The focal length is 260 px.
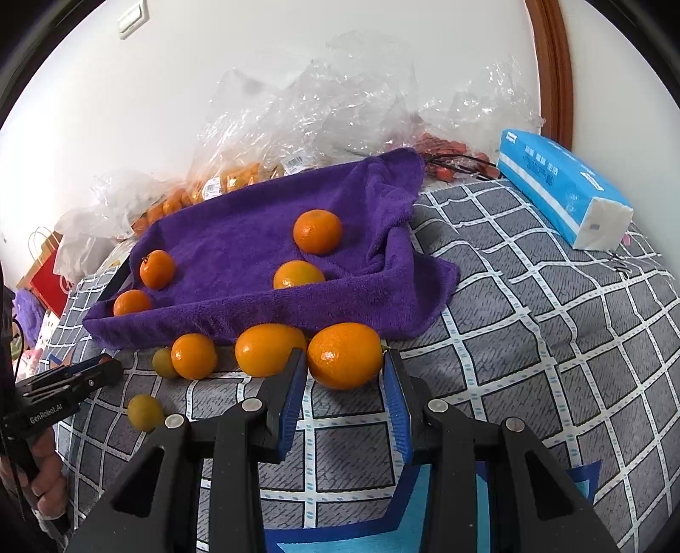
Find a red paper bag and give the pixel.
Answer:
[51,277]

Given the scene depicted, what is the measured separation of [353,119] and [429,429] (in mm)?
328

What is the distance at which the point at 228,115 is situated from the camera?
0.327 metres

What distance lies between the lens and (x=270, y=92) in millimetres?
316

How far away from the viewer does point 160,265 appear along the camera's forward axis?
0.222 metres

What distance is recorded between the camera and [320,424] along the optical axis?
12.0cm

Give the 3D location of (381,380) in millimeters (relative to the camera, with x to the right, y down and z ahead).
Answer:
(18, 47, 129)

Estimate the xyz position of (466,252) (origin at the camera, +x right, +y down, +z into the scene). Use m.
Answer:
(0.087, -0.027, 0.174)

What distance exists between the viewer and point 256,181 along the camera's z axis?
363 mm

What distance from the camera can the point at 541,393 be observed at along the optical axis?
3.66 inches

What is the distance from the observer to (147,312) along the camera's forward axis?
15.9 cm

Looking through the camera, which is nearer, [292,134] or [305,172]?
[305,172]

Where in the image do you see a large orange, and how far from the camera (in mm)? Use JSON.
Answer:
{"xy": [345, 355], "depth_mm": 108}

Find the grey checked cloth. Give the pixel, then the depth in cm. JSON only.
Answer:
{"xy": [552, 323], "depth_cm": 12.0}

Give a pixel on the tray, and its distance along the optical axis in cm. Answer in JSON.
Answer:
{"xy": [254, 306], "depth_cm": 14.7}

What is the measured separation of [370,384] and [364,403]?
1.1 cm

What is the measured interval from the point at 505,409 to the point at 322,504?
0.096 metres

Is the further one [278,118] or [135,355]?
[278,118]

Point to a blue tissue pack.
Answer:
(560, 187)

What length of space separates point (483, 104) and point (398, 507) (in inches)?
18.19

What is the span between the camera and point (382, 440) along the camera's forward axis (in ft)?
0.359

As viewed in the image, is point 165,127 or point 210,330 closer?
point 210,330
